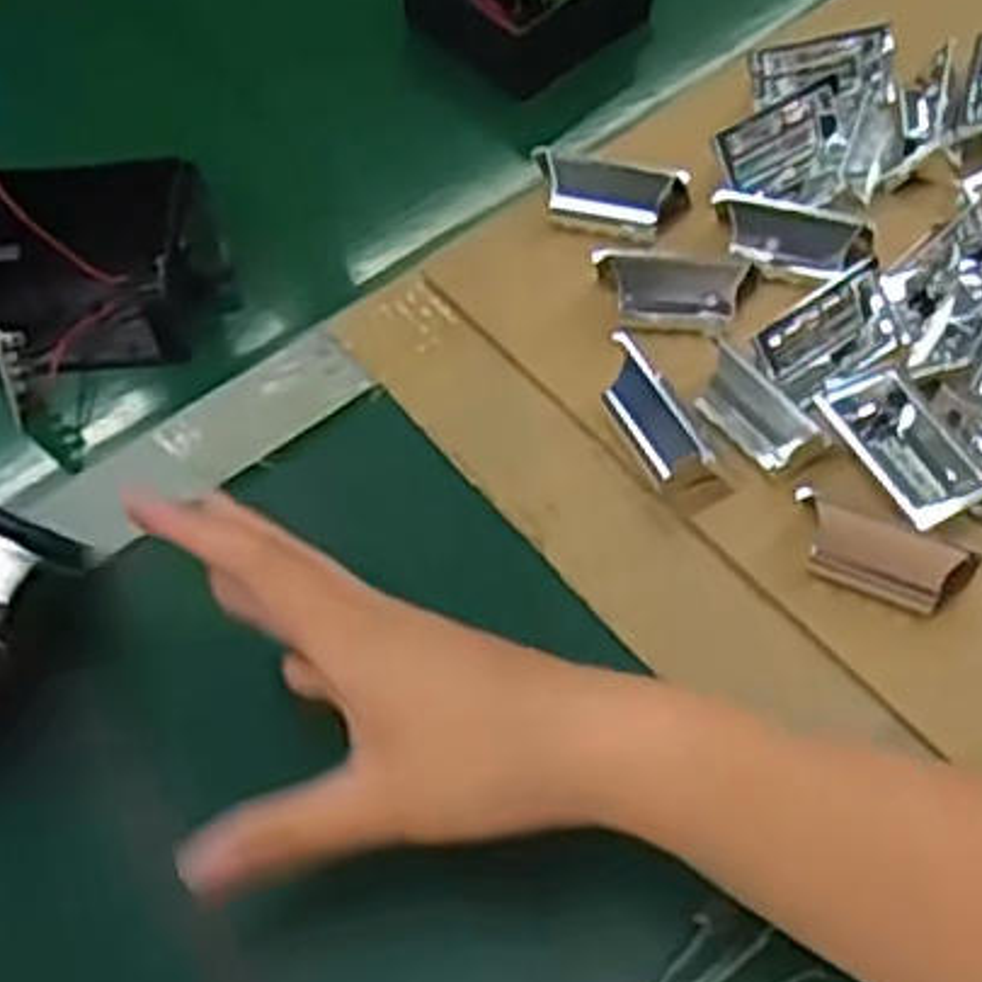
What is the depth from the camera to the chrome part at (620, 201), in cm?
56.8
